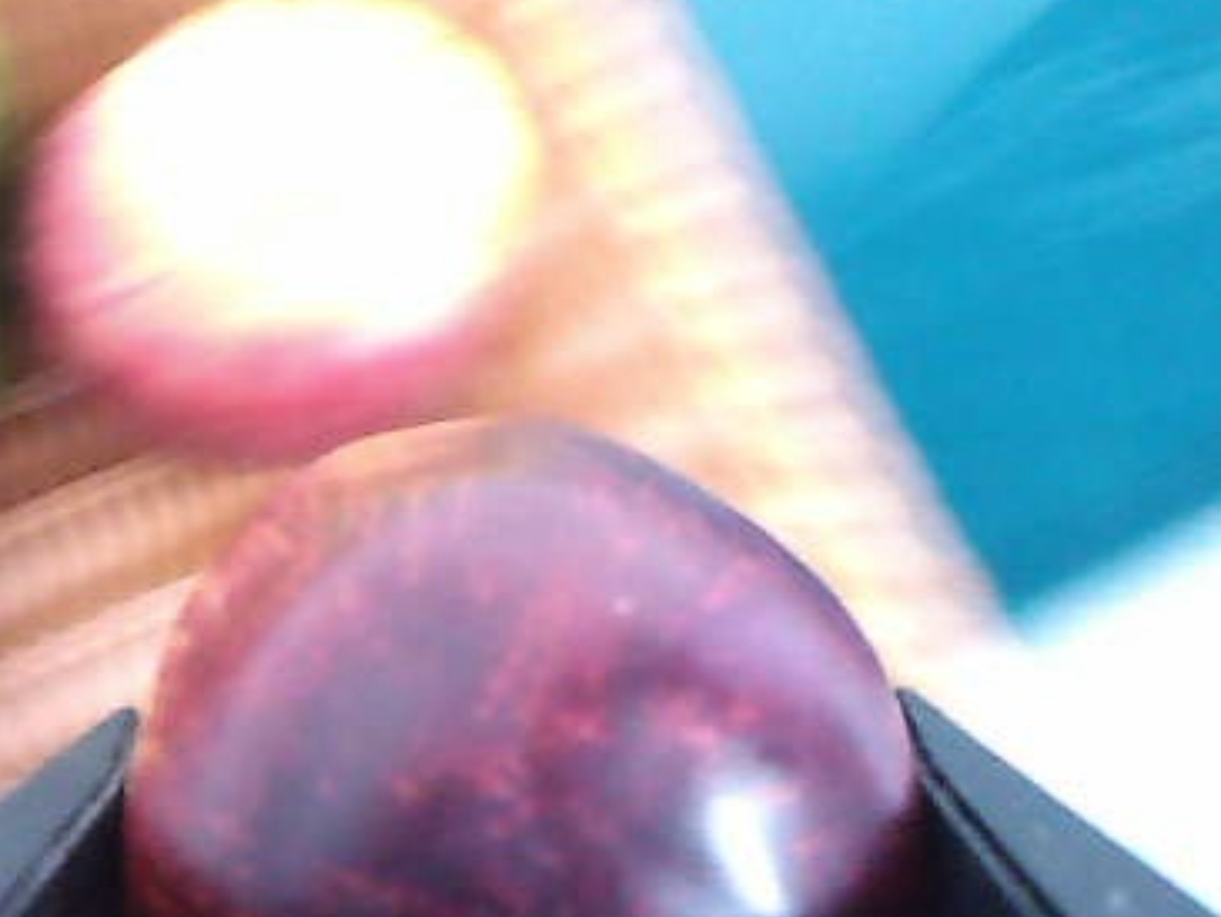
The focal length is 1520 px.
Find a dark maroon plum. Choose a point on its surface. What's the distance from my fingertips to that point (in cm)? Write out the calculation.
Where the fingertips would meet: pixel (536, 744), depth ≈ 12.3 cm
Dark maroon plum: pixel (523, 828), depth ≈ 9.5 cm
Ahead = object depth - fingertip depth = 9.5 - 12.3 = -2.8 cm
Right of the fingertips ≈ -0.1 cm
Down from the fingertips ≈ -0.2 cm
Total distance = √(ahead² + right² + down²) = √((-2.8)² + (-0.1)² + (-0.2)²) = 2.8 cm
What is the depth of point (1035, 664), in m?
0.311
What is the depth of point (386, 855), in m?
0.095
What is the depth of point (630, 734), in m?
0.097
